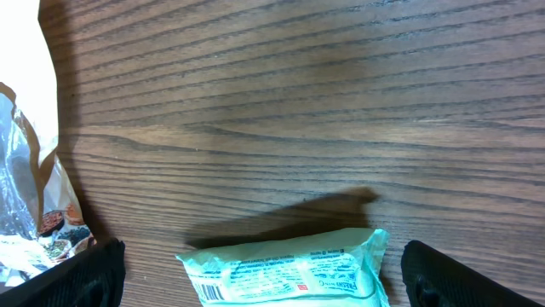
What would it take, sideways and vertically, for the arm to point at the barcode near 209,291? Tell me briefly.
Adjust 1.4 inches left and 2.7 inches down.
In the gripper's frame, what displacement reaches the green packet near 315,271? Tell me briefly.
Move 0.9 inches right, 1.6 inches down and 1.2 inches forward.
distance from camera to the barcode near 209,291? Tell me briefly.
Depth: 6.3 inches.
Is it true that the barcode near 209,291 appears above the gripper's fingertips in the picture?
No.
